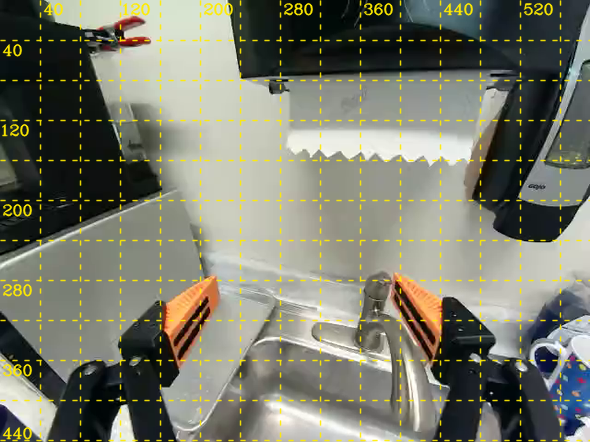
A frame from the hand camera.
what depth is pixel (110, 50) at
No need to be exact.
36 cm.

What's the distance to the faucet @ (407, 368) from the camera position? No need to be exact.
27 cm.

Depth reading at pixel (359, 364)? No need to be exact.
47 cm.

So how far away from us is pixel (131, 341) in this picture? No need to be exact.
10 cm.

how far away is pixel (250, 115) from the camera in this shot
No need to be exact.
45 cm.

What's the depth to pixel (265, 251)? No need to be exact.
61 cm.

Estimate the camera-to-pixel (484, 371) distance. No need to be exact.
10 cm.

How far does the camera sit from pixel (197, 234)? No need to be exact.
66 cm.

